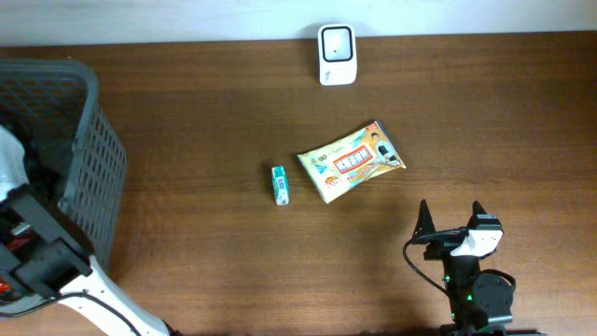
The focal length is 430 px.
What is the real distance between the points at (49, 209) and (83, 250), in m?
0.066
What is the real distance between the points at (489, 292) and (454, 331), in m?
0.096
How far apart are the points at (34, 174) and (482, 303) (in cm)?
75.6
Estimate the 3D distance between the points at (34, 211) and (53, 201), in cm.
34.0
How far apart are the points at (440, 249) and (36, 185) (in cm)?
71.3
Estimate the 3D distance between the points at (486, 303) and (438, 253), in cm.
13.2
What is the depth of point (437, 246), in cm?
69.5
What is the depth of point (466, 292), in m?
0.620
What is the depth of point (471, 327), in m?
0.624
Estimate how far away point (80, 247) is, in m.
0.547
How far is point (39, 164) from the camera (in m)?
0.747
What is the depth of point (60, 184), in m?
0.824
